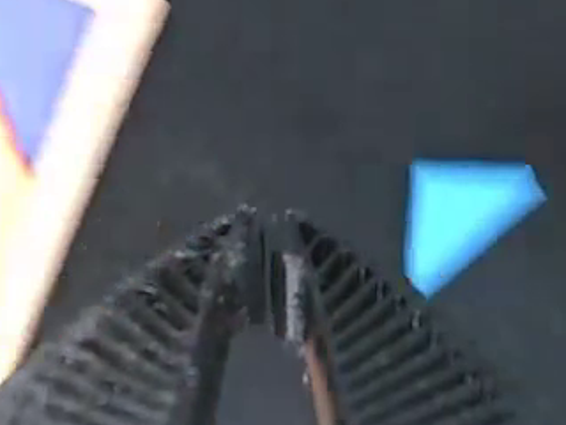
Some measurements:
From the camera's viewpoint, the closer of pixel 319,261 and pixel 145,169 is pixel 319,261.
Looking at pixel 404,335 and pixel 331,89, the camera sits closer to pixel 404,335.
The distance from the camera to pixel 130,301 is 4 inches.
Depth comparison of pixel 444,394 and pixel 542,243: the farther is pixel 542,243.
